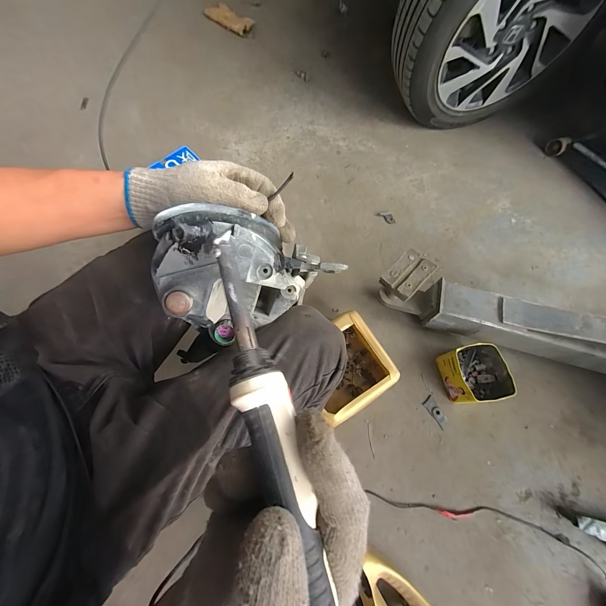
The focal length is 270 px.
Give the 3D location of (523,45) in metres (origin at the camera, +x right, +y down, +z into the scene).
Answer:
(0.687, -0.803, 0.834)

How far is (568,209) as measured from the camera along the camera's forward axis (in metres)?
0.96

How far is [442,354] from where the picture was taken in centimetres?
72.6

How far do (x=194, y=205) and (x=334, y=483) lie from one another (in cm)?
19.0

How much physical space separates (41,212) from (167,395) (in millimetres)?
212

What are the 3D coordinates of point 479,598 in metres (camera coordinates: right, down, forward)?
(0.370, 0.621, 0.561)

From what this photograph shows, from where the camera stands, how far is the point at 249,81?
115.5 cm

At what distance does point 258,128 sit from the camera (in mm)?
1044

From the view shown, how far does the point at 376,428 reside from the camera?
2.195 feet

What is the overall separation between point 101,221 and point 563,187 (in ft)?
4.71

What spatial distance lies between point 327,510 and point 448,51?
1.14 metres

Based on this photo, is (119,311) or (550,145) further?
(550,145)

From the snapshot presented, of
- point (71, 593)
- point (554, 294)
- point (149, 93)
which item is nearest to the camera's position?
point (71, 593)

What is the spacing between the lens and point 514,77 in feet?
3.02

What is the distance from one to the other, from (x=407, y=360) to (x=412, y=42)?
0.92 meters

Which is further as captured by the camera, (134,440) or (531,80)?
(531,80)

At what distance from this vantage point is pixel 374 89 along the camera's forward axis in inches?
45.62

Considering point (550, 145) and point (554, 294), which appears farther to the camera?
point (550, 145)

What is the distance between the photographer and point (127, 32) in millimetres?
1242

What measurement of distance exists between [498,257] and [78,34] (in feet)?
6.54

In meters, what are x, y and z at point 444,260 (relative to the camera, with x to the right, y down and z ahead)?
(0.458, -0.137, 0.863)

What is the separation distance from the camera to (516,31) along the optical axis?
31.33 inches

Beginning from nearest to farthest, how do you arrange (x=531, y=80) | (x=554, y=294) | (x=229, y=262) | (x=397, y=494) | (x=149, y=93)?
(x=229, y=262) → (x=397, y=494) → (x=554, y=294) → (x=531, y=80) → (x=149, y=93)
